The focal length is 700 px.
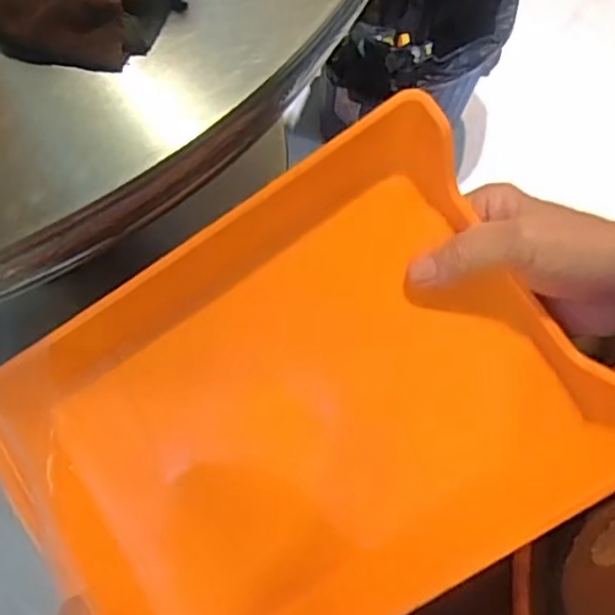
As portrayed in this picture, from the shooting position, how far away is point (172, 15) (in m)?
0.385

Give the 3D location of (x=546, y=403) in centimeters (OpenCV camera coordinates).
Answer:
(11.9, 4.7, 36.8)

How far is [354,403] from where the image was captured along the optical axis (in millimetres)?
384

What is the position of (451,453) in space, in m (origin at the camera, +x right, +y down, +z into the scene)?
(0.073, 0.074, 0.376)

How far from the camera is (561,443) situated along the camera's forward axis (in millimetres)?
364

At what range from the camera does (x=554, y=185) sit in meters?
1.191

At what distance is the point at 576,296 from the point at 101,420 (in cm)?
25.5

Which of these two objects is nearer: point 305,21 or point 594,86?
point 305,21

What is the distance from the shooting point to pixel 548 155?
1202 millimetres

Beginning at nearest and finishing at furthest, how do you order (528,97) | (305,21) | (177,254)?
(177,254) → (305,21) → (528,97)

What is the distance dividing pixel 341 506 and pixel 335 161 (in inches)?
7.04

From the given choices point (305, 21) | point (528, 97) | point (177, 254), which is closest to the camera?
point (177, 254)

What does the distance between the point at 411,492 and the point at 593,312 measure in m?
0.128

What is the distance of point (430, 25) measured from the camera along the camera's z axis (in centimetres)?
115.1

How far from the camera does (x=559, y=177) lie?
1.190 meters

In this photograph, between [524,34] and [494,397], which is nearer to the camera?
[494,397]

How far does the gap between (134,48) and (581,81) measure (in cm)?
110.5

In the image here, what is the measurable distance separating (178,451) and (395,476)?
0.382ft

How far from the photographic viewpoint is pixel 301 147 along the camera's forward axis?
1.209m

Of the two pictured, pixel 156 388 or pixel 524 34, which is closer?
pixel 156 388

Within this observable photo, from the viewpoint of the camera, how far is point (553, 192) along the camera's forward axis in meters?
1.187

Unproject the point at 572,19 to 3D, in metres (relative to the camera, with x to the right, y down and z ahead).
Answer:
(0.505, -0.552, 1.333)

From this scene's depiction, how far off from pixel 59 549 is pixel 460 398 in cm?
21.4
